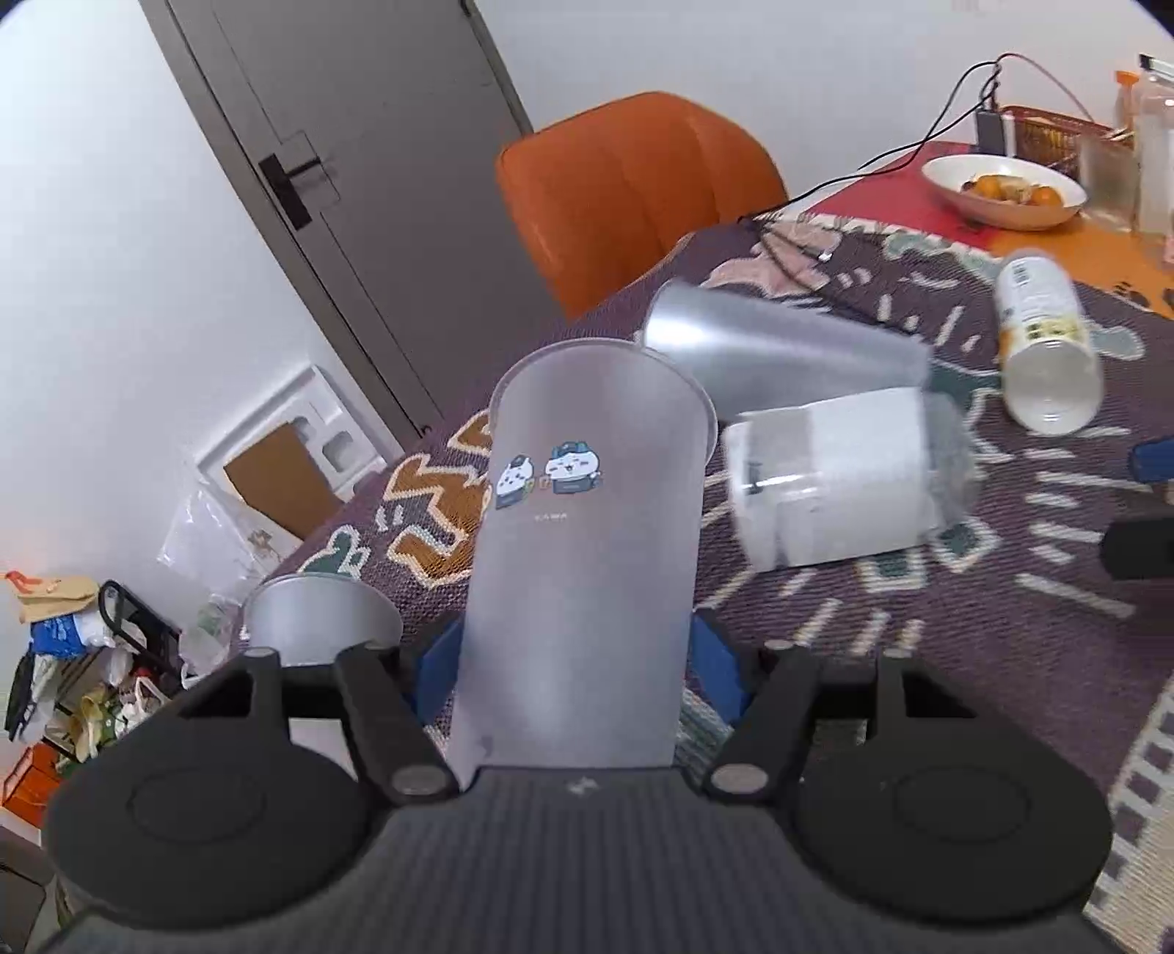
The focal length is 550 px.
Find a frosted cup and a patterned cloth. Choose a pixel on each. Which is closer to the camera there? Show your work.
Frosted cup: at (585, 564), depth ≈ 13.1 cm
Patterned cloth: at (1009, 601), depth ≈ 18.1 cm
Comparison: 13.1 < 18.1
Closer to the camera: frosted cup
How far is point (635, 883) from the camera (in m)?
0.044
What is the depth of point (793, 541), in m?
0.211
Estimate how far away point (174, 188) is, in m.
0.958
